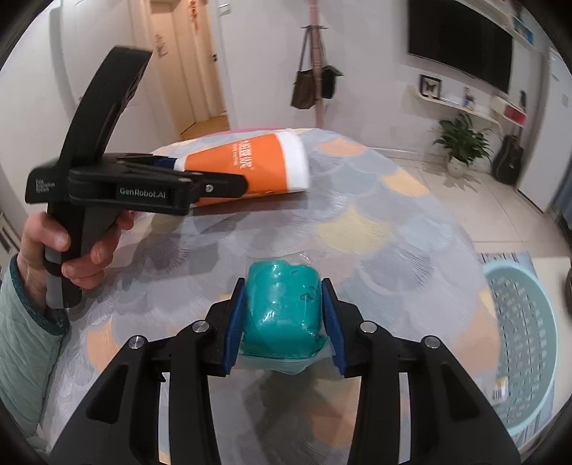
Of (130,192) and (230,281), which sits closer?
(130,192)

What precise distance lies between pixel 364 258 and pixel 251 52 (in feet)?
5.38

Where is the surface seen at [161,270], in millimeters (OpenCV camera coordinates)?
(-108, 33, 168)

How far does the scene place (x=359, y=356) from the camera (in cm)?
6.6

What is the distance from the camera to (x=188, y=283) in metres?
0.16

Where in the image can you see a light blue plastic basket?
(528,343)

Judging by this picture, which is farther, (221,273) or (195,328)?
(221,273)

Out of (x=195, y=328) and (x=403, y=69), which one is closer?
(x=195, y=328)

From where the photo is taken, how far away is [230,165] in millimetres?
183

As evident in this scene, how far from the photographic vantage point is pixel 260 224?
0.627 ft

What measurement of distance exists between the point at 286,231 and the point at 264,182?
0.05 m

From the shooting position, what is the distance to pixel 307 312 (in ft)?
0.32

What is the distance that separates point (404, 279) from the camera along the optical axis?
141 mm

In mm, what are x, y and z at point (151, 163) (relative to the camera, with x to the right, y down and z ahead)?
(-131, -67, 178)

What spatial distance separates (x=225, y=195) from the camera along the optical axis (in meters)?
0.17

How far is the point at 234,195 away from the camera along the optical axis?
172 millimetres

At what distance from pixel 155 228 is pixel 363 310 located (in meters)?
0.21

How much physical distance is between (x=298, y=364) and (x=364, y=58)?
5.483 ft
